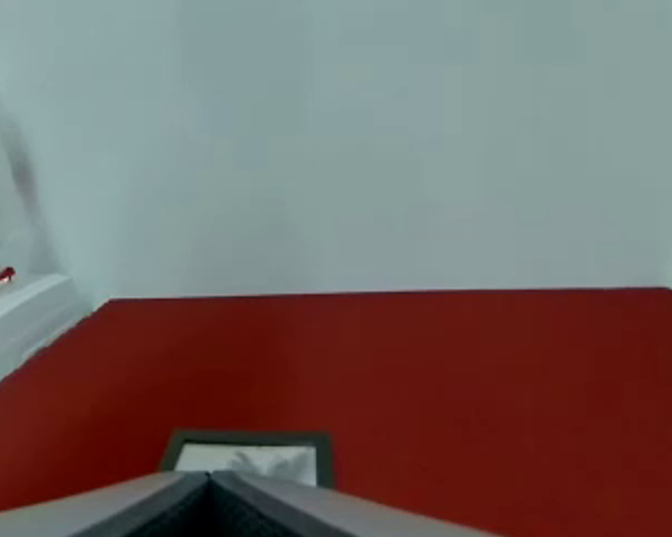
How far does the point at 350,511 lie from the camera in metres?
0.076

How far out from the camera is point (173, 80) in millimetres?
510

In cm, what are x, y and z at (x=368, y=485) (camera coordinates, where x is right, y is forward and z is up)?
(3.8, 25.7, -17.7)

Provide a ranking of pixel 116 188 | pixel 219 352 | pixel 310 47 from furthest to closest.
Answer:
pixel 116 188 → pixel 310 47 → pixel 219 352

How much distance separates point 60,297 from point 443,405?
0.700 metres

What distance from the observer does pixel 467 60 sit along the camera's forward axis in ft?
1.700

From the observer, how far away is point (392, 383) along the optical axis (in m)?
0.389

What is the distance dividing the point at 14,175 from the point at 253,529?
0.899 meters

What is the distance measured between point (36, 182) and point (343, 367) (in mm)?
756

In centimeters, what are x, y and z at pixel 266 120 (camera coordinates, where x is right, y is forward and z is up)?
(-10.3, 54.1, 24.9)

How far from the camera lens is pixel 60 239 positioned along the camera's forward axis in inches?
23.08

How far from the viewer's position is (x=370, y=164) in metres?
0.566

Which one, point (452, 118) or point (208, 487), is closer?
point (208, 487)

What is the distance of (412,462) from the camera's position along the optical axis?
11.08 inches

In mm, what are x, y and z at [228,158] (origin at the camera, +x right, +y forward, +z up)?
(-175, 557, 197)

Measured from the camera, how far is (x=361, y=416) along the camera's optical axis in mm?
336

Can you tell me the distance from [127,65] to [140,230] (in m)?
0.327

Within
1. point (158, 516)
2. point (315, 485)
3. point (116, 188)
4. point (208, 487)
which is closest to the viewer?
point (158, 516)

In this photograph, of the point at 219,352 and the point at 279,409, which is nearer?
the point at 279,409

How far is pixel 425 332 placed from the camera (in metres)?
0.498

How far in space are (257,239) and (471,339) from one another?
0.381m

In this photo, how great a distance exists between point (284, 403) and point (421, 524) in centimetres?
30.3

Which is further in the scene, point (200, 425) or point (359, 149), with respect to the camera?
point (359, 149)
